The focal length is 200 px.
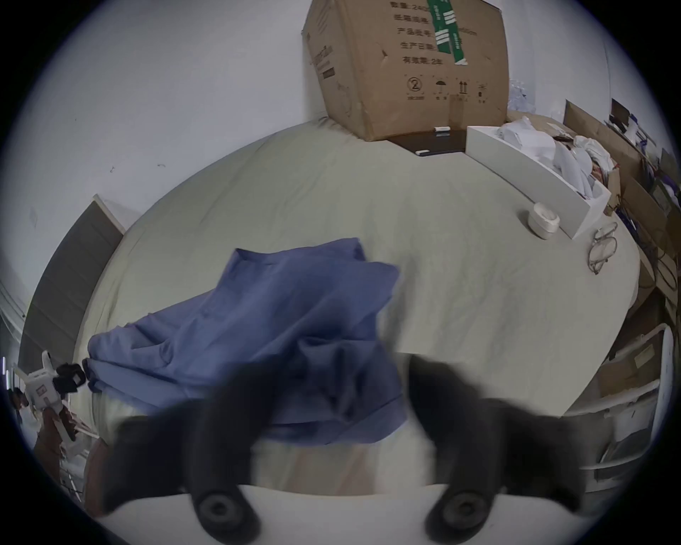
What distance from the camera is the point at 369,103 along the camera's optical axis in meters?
0.36

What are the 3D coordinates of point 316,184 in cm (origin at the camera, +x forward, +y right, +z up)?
(33.3, -4.2, 15.5)

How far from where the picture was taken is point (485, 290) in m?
0.16

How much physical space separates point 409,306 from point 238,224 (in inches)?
11.87

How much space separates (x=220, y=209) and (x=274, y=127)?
0.72 meters

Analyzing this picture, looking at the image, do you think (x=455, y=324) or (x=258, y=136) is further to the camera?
(x=258, y=136)

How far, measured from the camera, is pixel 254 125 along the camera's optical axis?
2.490ft

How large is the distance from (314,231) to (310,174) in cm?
18.3

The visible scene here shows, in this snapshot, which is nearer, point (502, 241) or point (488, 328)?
point (488, 328)

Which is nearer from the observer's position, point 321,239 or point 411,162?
point 321,239

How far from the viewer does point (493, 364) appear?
0.12 m

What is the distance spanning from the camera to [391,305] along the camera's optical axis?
0.570ft

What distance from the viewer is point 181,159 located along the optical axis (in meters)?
0.73

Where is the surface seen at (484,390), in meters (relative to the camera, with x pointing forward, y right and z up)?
(0.112, 0.112, -0.091)

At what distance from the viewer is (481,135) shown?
0.26 meters

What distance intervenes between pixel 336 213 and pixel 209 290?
0.20 m

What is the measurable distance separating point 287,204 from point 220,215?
16.6cm

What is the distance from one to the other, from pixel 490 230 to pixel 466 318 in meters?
0.13

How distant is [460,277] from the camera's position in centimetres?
17.3

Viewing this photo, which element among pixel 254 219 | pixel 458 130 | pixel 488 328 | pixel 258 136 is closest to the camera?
pixel 488 328

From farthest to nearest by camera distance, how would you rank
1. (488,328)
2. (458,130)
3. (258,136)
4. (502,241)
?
(258,136)
(458,130)
(502,241)
(488,328)

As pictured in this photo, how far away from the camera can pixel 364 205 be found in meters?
0.27

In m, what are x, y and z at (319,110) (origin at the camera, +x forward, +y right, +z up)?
(0.789, -0.103, 0.805)
